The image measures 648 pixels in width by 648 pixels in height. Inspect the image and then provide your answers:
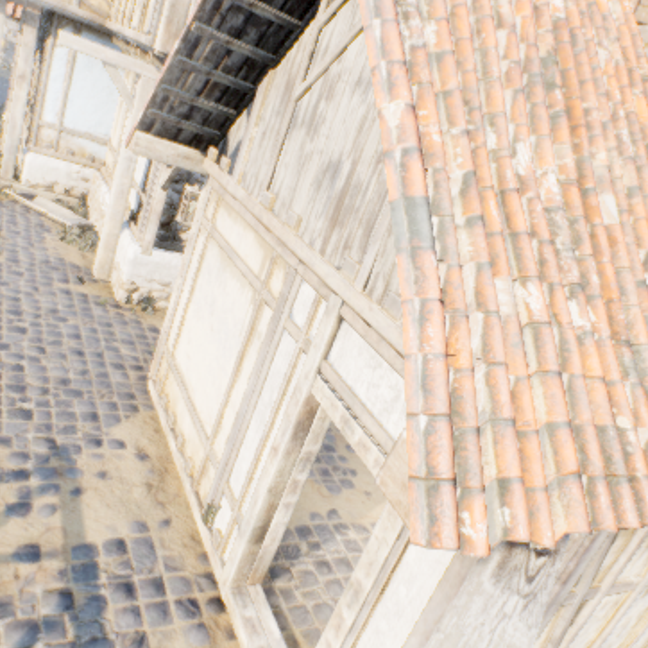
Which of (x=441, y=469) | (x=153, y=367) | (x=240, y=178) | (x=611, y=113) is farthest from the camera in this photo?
(x=153, y=367)

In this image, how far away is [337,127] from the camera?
439 cm

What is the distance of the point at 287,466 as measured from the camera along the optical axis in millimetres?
4602

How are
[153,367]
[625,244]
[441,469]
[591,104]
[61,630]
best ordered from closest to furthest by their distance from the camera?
1. [441,469]
2. [625,244]
3. [591,104]
4. [61,630]
5. [153,367]

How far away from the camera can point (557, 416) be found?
238cm

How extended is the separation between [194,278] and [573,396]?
514 cm

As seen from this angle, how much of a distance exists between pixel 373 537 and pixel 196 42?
4460 mm

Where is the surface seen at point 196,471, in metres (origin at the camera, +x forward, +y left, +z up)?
(6.10, 1.36, -1.59)

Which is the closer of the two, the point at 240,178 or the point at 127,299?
the point at 240,178

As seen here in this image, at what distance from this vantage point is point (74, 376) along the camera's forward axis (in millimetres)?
7366

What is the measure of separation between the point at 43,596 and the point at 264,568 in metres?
1.76

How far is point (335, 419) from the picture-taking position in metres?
4.01

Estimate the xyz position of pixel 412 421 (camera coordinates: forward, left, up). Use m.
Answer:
(2.04, -0.32, -0.35)

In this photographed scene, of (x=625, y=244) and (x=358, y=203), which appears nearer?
(x=625, y=244)

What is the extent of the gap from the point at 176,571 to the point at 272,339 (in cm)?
229

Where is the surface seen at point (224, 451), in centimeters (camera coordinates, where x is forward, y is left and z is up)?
(547, 95, -123)

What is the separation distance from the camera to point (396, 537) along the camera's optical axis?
328 centimetres

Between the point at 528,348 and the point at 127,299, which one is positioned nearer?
the point at 528,348

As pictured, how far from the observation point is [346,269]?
3931 millimetres

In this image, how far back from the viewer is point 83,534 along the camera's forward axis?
16.9 ft

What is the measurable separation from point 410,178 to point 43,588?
433 cm

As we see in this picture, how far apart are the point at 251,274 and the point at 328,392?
1829mm

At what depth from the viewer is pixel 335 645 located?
11.8 feet
